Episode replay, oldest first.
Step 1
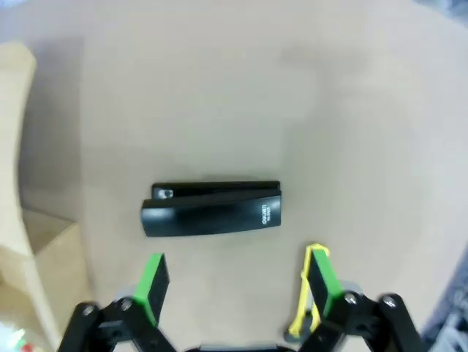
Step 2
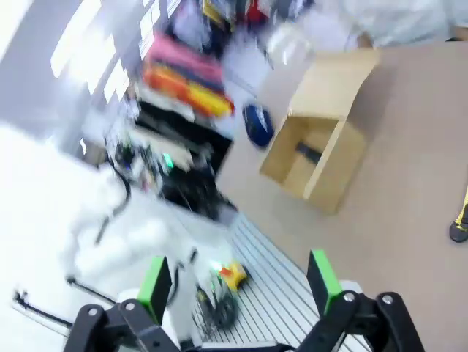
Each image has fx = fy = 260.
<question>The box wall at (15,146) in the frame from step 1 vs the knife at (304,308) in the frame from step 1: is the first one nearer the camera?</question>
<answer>yes</answer>
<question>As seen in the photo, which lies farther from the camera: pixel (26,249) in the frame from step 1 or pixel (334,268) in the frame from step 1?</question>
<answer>pixel (334,268) in the frame from step 1</answer>
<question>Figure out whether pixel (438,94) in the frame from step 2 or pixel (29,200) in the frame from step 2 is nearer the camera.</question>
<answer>pixel (438,94) in the frame from step 2</answer>
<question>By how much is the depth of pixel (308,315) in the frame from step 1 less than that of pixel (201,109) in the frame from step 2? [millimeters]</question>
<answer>1774</answer>
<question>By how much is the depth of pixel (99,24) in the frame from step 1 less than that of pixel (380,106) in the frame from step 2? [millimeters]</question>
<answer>321</answer>
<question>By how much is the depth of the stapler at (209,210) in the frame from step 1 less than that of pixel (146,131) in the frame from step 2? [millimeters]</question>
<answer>1816</answer>
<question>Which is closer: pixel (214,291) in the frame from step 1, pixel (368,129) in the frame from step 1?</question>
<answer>pixel (368,129) in the frame from step 1</answer>
